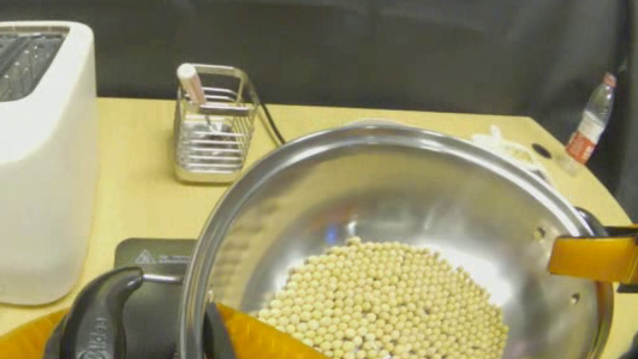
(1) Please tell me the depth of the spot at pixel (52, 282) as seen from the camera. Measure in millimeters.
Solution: about 208 millimeters
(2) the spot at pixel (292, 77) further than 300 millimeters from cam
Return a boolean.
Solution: true
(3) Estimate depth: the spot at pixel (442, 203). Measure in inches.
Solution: about 11.1 inches
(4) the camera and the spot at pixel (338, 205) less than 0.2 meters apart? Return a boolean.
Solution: false
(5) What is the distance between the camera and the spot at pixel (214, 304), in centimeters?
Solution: about 13.2 centimeters
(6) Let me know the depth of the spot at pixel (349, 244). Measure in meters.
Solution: about 0.258 meters
